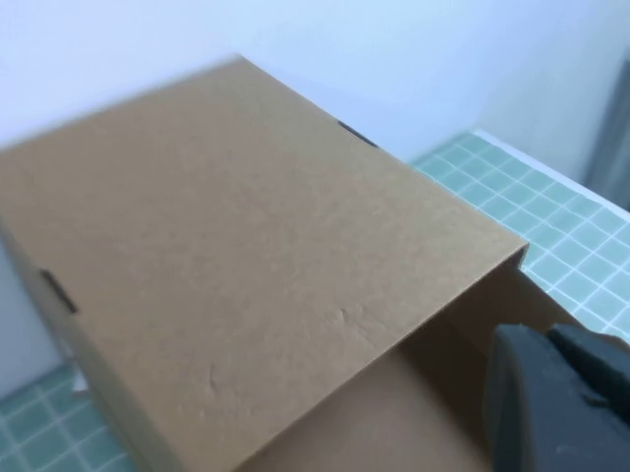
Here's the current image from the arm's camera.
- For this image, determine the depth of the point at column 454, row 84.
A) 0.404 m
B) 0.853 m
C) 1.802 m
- B) 0.853 m
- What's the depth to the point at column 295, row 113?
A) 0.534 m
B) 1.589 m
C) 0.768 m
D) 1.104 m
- A) 0.534 m
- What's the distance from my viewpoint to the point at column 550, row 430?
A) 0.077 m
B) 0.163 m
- A) 0.077 m
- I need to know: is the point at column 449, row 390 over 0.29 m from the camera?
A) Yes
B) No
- A) Yes
